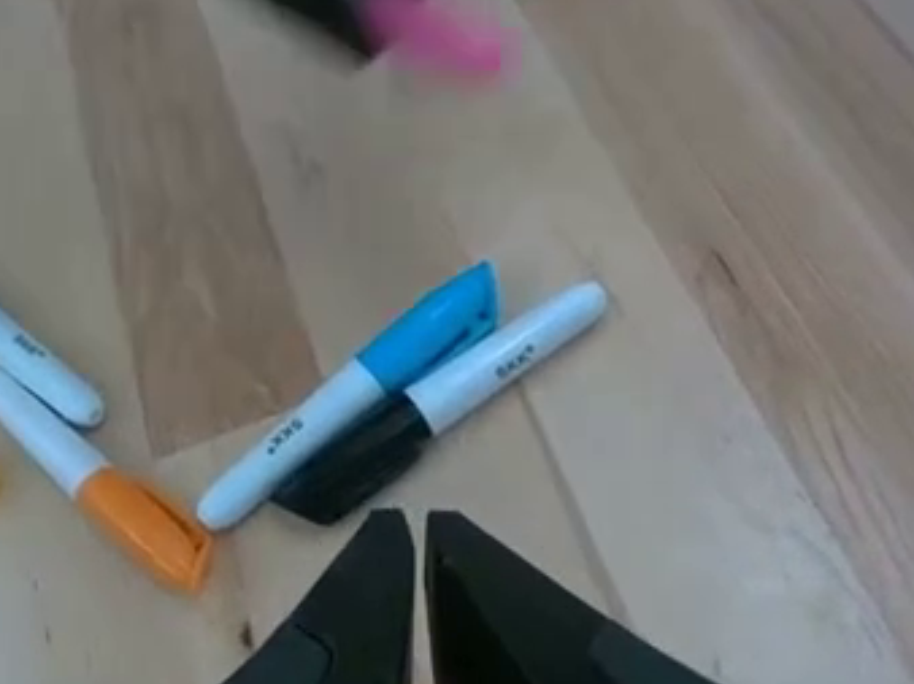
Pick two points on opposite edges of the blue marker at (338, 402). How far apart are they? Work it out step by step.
Actual span ≈ 8.6 cm
Edges: (198, 508), (497, 285)
Apparent span = √((497 - 198)² + (508 - 285)²) = 373 px
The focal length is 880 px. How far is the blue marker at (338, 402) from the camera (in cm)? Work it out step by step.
Distance = focal length · actual span / apparent span = 880 · 8.6 / 373 = 20.3 cm
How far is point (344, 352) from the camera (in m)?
0.22
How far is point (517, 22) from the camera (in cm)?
24.7
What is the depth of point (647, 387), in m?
0.20
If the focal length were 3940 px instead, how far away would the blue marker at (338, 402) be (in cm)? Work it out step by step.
Distance = focal length · actual span / apparent span = 3940 · 8.6 / 373 = 90.8 cm
